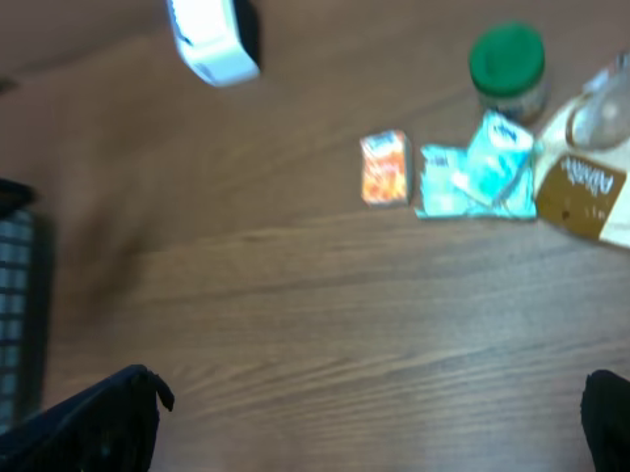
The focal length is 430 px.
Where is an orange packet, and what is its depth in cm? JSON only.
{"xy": [387, 165], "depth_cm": 46.4}
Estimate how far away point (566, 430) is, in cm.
38.2
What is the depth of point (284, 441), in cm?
47.8
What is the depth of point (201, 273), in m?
0.563
